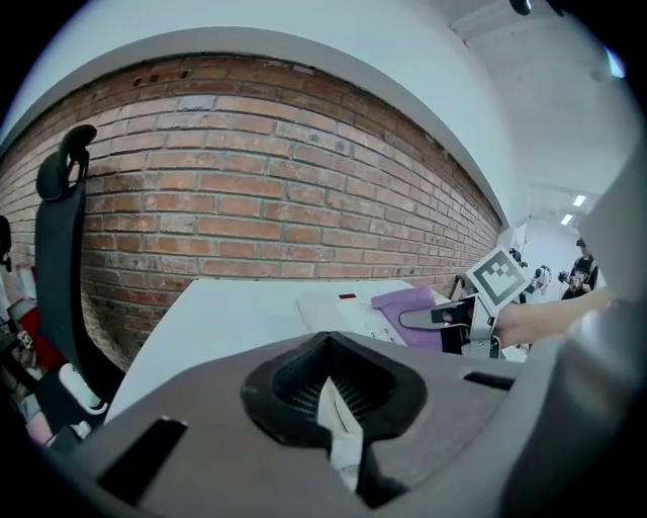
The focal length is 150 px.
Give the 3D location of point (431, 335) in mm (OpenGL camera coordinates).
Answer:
(170, -124, -200)

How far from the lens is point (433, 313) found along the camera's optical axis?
0.186 meters

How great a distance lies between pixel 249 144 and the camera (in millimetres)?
332

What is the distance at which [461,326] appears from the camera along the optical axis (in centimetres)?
16.1

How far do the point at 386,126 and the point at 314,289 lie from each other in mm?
652

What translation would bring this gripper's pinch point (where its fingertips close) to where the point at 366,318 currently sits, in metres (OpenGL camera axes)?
(0.065, -0.053, -0.145)

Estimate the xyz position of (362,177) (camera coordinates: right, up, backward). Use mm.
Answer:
(128, 274, -479)

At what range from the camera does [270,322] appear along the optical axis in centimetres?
28.7

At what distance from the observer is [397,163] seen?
1.684 feet

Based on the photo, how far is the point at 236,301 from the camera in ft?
1.065

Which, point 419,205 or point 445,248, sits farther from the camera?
point 445,248

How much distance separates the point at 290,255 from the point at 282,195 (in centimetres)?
17.9

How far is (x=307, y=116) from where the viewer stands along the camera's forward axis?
1.178ft

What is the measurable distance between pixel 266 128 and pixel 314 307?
46.9 centimetres

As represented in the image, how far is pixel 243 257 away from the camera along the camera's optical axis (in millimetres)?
414

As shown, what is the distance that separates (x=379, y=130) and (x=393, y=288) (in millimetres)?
606

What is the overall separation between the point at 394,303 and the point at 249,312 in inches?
11.55

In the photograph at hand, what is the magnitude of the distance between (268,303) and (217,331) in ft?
0.454

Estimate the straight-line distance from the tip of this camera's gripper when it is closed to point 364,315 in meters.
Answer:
0.170

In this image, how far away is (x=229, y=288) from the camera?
1.216 feet

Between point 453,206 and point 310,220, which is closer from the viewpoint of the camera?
point 310,220

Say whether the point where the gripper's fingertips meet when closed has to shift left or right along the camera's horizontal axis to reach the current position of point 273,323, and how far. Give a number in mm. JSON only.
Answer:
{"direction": "left", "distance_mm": 112}

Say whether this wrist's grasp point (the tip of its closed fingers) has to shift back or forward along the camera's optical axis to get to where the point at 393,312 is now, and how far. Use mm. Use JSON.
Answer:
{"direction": "forward", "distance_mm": 134}

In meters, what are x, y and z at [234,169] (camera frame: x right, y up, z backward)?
(-0.242, 0.236, -0.339)

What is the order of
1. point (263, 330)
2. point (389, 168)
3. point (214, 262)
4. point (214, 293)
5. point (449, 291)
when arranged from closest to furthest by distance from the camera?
point (263, 330), point (214, 293), point (214, 262), point (389, 168), point (449, 291)

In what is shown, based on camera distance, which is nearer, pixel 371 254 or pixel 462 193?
pixel 371 254

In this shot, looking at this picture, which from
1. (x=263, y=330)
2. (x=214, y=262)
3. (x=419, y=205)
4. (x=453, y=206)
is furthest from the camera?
(x=453, y=206)
